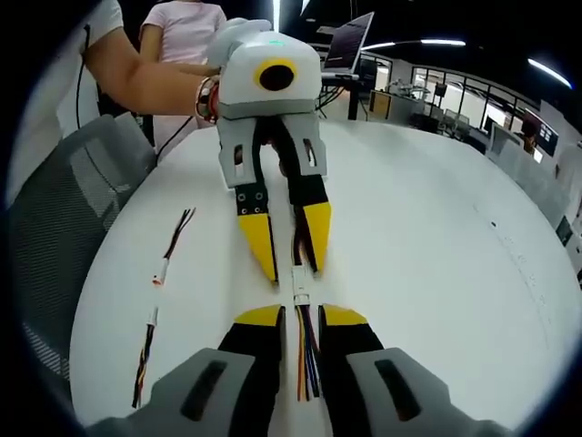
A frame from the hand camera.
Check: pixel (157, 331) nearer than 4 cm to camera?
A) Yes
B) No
B
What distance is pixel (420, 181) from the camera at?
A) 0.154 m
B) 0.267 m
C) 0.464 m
B
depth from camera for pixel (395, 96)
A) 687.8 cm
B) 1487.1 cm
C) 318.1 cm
C
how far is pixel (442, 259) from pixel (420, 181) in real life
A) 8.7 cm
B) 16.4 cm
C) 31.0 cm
B
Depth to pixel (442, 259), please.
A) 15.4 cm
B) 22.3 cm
A
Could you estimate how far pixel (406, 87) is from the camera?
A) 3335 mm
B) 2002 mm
A
